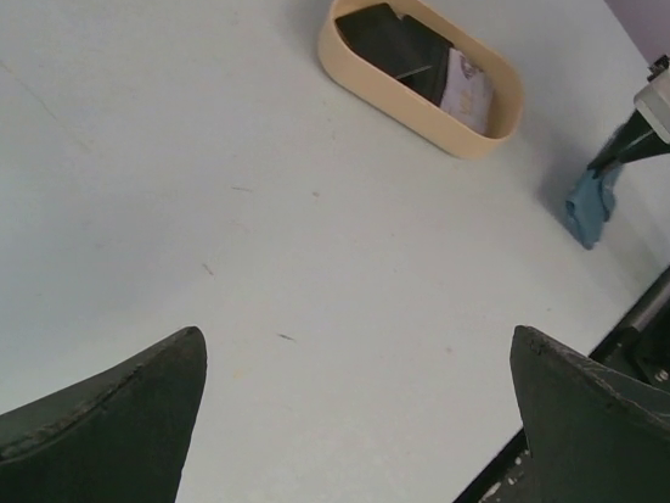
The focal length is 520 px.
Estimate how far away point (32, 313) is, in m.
0.31
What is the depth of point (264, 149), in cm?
40.2
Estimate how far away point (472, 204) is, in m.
0.47
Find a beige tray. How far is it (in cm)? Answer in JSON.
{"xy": [354, 73], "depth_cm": 42.5}
